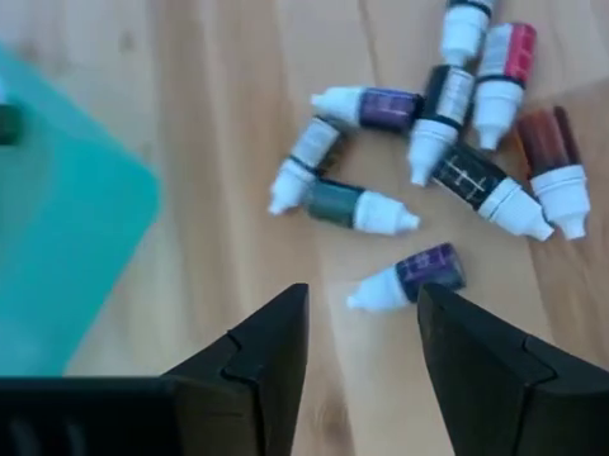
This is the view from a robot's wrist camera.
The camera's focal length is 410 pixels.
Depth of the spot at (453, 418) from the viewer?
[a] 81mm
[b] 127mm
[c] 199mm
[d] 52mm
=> a
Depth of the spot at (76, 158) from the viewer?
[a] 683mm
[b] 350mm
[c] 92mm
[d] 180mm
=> d
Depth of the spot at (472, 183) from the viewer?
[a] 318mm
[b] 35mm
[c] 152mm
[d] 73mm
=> c
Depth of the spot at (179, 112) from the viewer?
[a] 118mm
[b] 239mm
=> b
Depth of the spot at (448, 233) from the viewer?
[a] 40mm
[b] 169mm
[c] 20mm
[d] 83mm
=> b
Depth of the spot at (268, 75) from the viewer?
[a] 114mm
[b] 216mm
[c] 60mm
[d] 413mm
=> b
